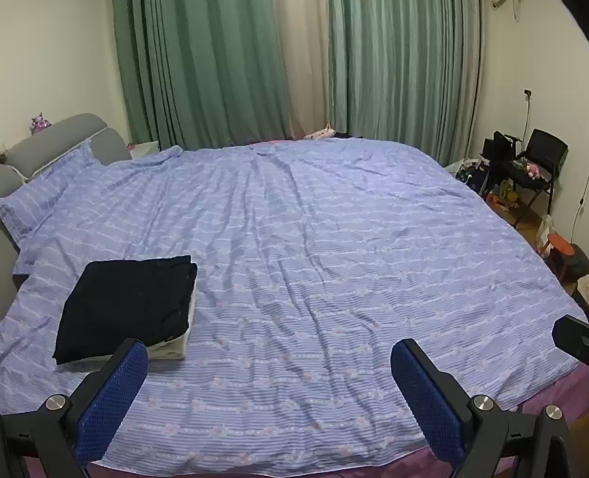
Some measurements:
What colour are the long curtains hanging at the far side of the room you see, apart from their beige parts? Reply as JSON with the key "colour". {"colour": "green"}
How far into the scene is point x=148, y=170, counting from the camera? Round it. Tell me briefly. Close to 125 cm.
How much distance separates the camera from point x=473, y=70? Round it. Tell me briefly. Around 216 cm.
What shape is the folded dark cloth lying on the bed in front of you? It is roughly rectangular.
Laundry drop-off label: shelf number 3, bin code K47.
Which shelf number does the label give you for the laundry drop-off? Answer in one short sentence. The label gives shelf number 3.
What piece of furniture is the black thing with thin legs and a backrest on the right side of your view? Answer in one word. Chair
